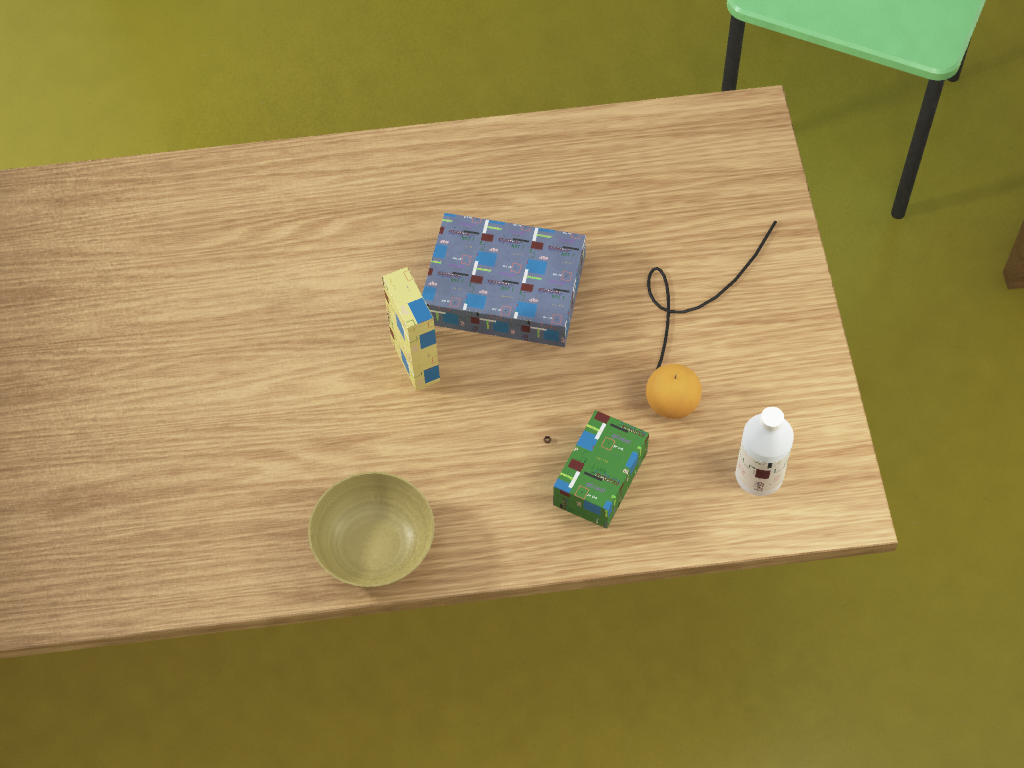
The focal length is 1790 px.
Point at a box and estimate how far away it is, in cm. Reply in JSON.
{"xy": [411, 328], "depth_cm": 245.0}
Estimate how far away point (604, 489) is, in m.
2.444
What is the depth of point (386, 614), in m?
3.186
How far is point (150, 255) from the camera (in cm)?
272.2
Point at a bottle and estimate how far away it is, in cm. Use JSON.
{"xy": [764, 452], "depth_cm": 239.7}
